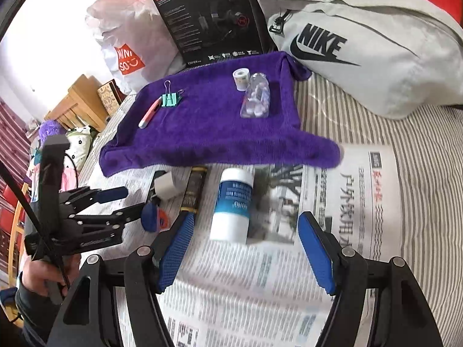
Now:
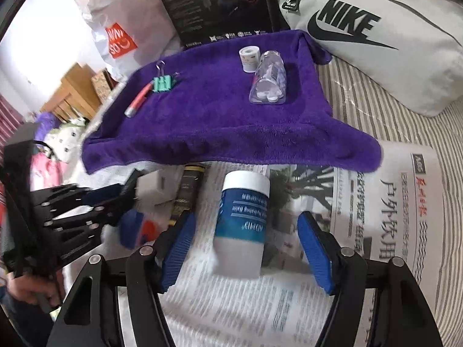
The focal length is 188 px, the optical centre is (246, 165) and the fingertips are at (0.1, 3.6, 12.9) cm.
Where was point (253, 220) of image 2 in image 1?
[240, 201]
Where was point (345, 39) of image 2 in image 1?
[319, 59]
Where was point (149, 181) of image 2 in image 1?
[163, 181]
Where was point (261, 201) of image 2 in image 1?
[247, 189]
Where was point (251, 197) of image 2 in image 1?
[239, 185]
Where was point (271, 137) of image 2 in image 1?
[256, 145]
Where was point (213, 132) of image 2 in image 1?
[213, 142]
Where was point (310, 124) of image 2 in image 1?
[282, 134]
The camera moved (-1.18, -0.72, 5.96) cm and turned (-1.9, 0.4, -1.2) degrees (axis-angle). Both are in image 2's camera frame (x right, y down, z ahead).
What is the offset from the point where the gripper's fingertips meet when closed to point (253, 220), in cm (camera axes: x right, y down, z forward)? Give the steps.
In image 1: (240, 201)
Lens distortion: small
Without the rotation = (240, 201) rotated by (1.9, -0.4, 1.2) degrees = (238, 194)
Shift in y = 194 - 220 = -26 px
Pixels from centre = 194 - 165 = 29 px
Depth = (focal length * move down - pixels from centre * move ahead) / shift = (188 * (-0.72) - 29 * 5.96) / (-26) = (-135.36 - 172.84) / (-26) = -308.2 / (-26) = 11.9 cm
Right of the camera: about 0.5 cm
Down from the camera: about 3.6 cm
Offset = (right, down, depth) - fingertips = (0.5, 3.6, 11.9) - (0.1, 3.6, 12.9) = (0.4, 0.0, -1.0) cm
Would closing now pinch that exact spot? yes
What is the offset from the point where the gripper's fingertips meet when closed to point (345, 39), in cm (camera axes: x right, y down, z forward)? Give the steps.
In image 1: (319, 59)
Lens distortion: too large to triangulate
Depth: about 17.7 cm
Right of the camera: about 12.8 cm
Down from the camera: about -16.3 cm
Offset = (right, down, depth) - fingertips = (12.8, -16.3, 17.7) - (0.1, 3.6, 12.9) = (12.7, -19.9, 4.8) cm
Would closing now pinch that exact spot? no
